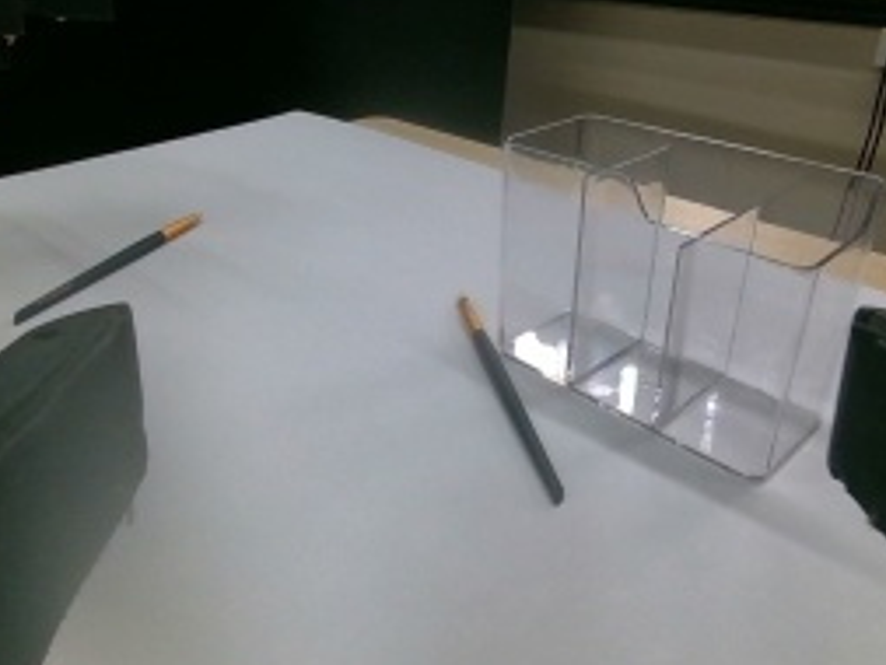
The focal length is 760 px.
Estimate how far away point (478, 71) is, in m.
1.47
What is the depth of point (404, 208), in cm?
51.6
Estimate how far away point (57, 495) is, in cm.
7.1
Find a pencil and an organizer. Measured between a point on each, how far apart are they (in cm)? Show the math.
Pencil: at (145, 243), depth: about 45.7 cm
Organizer: at (688, 239), depth: about 25.7 cm
Gap in the image plane: about 25.5 cm
Depth gap = 45.7 - 25.7 = 20.0 cm
Distance = sqrt(gap in the image plane^2 + depth gap^2) = sqrt(25.5^2 + 20.0^2) = 32.4 cm
